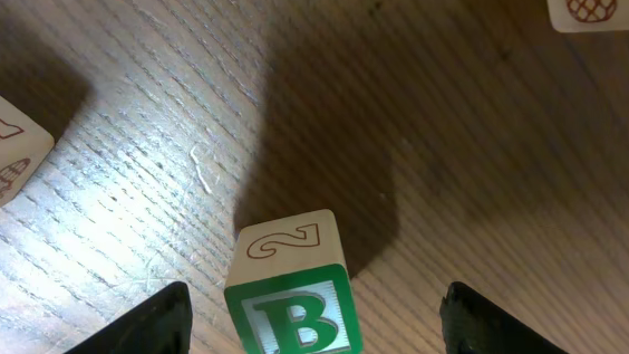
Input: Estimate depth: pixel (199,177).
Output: around 4.2 inches
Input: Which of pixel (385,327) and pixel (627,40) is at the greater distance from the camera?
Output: pixel (385,327)
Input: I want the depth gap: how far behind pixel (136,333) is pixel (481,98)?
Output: around 1.4 inches
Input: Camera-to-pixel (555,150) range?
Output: around 4.3 inches
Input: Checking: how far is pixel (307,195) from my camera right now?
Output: around 4.4 inches
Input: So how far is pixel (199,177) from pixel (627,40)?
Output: around 5.0 inches
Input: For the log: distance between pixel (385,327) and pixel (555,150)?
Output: around 3.2 inches
